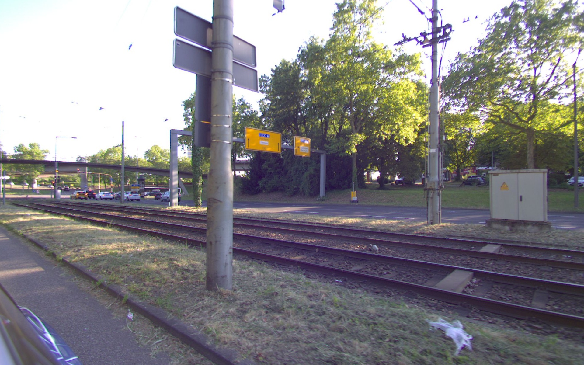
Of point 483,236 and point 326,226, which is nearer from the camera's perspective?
point 483,236

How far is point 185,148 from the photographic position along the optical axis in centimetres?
6196

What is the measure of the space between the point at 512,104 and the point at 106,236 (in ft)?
88.7

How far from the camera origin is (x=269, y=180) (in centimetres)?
4684

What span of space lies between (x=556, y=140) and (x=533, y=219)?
30.4 metres

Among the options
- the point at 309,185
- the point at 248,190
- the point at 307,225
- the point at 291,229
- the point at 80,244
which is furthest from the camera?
the point at 248,190

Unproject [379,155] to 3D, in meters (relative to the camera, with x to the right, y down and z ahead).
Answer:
(11.61, -3.20, 38.31)

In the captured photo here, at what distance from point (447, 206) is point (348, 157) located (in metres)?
12.2

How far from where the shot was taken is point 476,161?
59.0m

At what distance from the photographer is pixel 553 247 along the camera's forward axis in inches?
292

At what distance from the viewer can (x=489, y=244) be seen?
781 cm

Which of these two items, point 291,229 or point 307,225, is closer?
point 291,229

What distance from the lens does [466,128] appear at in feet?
91.4

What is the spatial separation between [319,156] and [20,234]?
1357 inches

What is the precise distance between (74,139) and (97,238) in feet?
175

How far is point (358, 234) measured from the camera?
10.2m

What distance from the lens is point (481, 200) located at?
2611 cm

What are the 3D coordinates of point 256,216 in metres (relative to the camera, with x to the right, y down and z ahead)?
(-1.58, 1.74, 15.49)

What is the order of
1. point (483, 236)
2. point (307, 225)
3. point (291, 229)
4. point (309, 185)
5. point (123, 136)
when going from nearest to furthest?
point (483, 236)
point (291, 229)
point (307, 225)
point (123, 136)
point (309, 185)

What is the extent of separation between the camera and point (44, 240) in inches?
321

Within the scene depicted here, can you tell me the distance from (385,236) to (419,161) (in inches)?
1272

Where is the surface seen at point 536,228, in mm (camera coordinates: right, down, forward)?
(6981, 1281, 8526)

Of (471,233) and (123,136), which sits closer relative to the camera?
(471,233)
